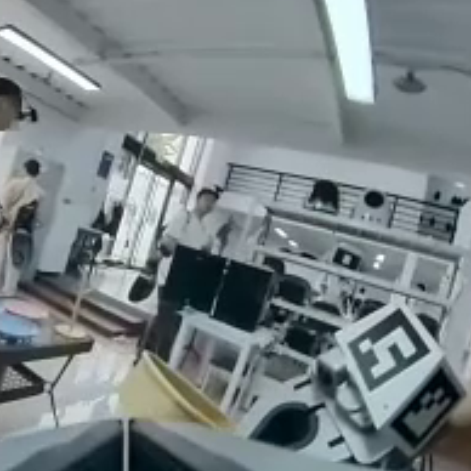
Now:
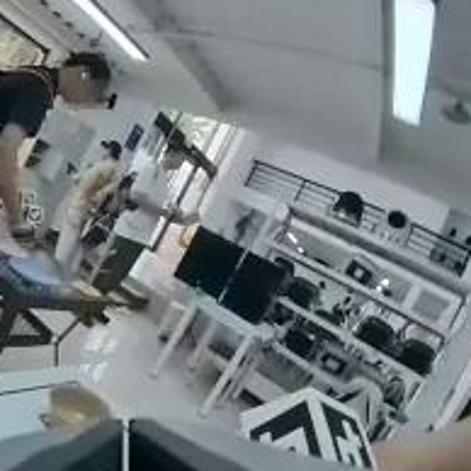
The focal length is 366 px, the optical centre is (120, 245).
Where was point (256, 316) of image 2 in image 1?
[250, 323]
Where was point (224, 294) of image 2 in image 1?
[215, 308]
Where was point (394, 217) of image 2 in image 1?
[370, 197]
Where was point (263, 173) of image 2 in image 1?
[239, 175]
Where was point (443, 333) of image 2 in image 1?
[443, 302]
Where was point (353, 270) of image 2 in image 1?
[340, 258]
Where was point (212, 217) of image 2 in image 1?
[191, 231]
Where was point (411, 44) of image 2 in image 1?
[348, 25]
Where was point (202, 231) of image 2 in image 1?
[181, 249]
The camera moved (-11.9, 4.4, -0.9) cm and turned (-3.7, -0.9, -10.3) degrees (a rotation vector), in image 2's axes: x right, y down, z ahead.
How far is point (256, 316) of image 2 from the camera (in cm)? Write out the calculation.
Same point in image 1: (250, 323)
Lens distortion: too large to triangulate
Depth ≈ 273.3 cm
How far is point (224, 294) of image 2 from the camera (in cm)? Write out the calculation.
Same point in image 1: (215, 308)
Lens distortion: small
Corrected for the turn = (215, 308) rotated by (3.7, 0.9, 10.3) degrees = (209, 301)
Disparity in x = 209 − 224 = -15 px
Pixels from centre = 209 − 120 = 89 px
Depth = (focal length × move right − pixels from centre × move ahead) ÷ disparity = (366 × (-11.9) − 89 × (-0.9)) ÷ (-15) = (-4355.4 − (-80.1)) ÷ (-15) = -4275.3 ÷ (-15) = 285.0 cm
